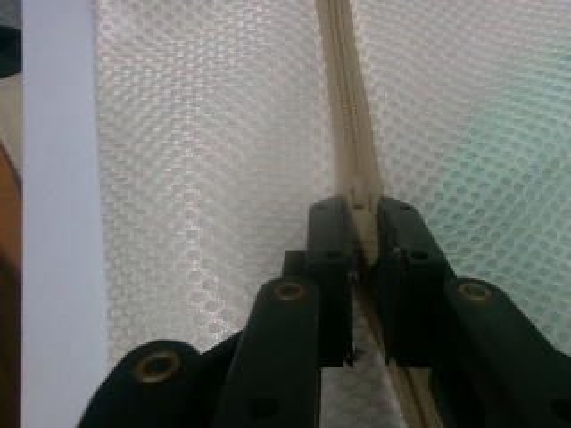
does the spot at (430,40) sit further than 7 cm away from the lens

Yes

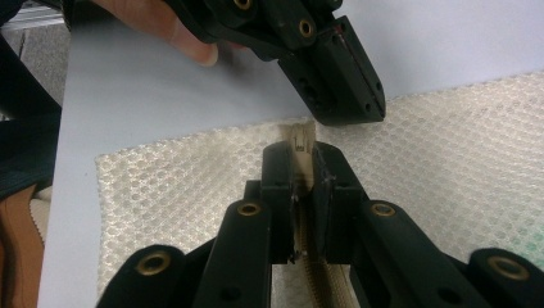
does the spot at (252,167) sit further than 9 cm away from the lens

Yes

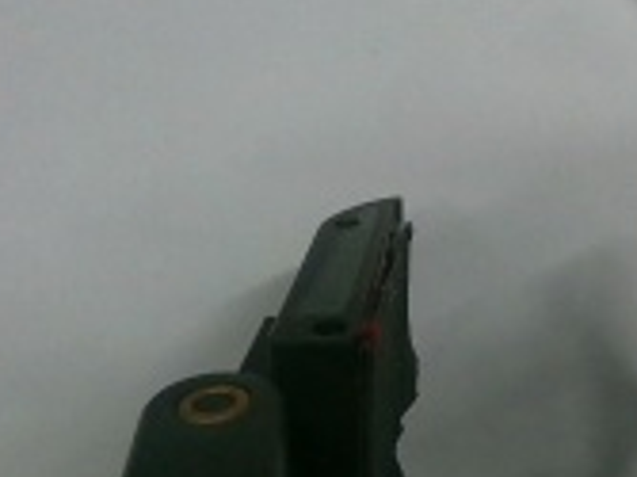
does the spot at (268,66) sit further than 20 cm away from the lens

No

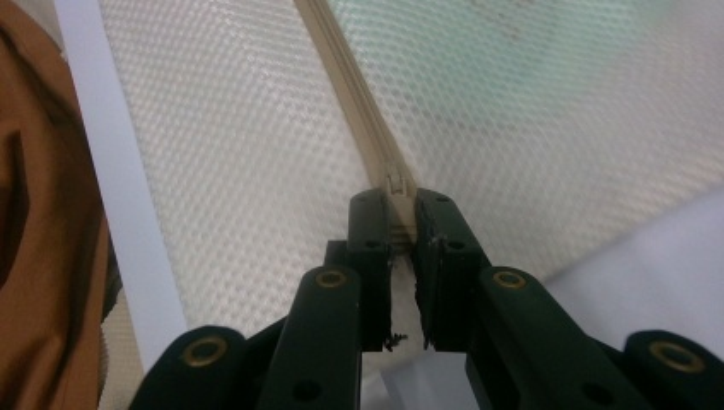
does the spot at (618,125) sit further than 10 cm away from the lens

Yes

